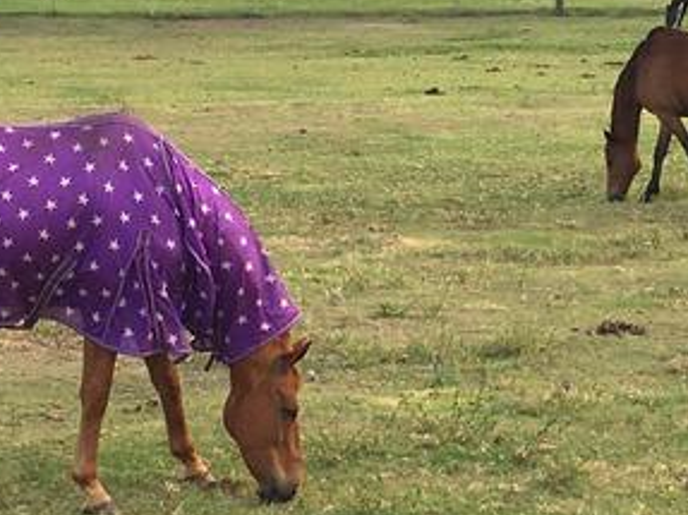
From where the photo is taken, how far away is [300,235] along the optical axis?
1175cm

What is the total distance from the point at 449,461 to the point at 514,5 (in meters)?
35.5

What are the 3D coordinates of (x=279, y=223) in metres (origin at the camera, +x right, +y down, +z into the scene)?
(-0.48, -0.25, 12.18)

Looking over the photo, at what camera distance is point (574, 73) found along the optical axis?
23644 millimetres

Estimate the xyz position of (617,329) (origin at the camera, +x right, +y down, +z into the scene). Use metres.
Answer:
(1.50, 0.40, 8.68)

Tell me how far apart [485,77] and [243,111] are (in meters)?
4.98

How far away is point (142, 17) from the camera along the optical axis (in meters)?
38.6

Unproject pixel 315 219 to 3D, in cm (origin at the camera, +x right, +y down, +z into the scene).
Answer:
(-22, -30, 1237)

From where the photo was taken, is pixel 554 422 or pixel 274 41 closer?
pixel 554 422

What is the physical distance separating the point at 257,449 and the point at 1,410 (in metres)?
2.02

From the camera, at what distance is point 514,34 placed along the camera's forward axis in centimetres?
3235

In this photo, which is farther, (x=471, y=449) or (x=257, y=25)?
(x=257, y=25)

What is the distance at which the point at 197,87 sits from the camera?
73.9ft

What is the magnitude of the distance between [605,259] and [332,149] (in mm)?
5774

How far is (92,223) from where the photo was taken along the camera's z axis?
5.72 metres

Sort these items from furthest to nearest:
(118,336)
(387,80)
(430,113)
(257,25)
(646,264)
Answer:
(257,25), (387,80), (430,113), (646,264), (118,336)

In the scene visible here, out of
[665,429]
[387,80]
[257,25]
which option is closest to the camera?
[665,429]

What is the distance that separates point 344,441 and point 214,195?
1.41 metres

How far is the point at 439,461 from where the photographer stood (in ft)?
21.5

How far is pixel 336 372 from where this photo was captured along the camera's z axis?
8.12 m

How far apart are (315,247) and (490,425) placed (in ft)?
14.9

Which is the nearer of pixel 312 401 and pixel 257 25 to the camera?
pixel 312 401

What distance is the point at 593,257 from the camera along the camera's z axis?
35.2 ft
